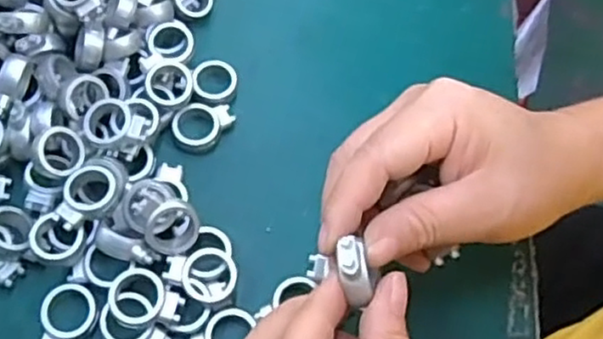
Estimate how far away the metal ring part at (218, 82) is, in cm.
37.1
